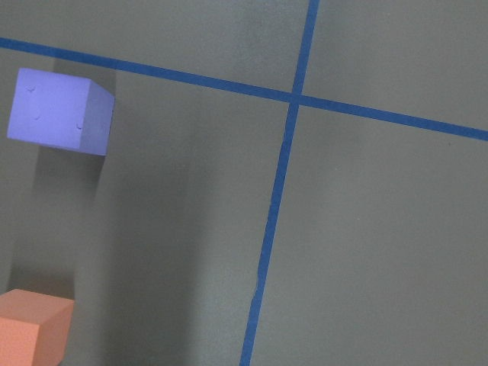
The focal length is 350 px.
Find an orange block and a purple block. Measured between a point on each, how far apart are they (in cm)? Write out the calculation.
Orange block: pixel (34, 319), depth ≈ 29.8 cm
Purple block: pixel (62, 110), depth ≈ 29.5 cm
Gap in the image plane ≈ 17.9 cm
Depth gap = 29.8 − 29.5 = 0.3 cm
Total distance = √(gap in the image plane² + depth gap²) = √(17.9² + 0.3²) = 17.9 cm
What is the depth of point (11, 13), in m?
0.355
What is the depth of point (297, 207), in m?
0.361
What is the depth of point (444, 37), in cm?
36.6
